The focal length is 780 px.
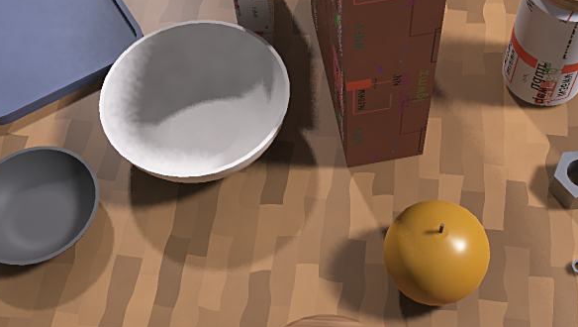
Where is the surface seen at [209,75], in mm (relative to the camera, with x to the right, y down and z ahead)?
(-66, -72, 647)

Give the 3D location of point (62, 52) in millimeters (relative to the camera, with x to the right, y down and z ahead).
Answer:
(-194, -96, 680)

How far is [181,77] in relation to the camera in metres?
0.646

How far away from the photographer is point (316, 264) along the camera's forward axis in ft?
1.864

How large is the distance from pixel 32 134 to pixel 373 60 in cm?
30.5

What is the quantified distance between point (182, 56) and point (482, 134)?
0.251 m

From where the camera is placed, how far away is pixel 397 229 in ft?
1.696

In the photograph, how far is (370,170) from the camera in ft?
1.981

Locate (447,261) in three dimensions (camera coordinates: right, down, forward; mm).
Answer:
(102, 63, 495)

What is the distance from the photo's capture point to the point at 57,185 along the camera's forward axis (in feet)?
2.008

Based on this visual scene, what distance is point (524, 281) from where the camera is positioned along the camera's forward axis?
55.0 cm

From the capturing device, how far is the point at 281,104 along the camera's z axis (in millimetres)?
598

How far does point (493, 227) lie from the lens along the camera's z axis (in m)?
0.572

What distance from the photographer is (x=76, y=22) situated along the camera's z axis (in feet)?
2.284
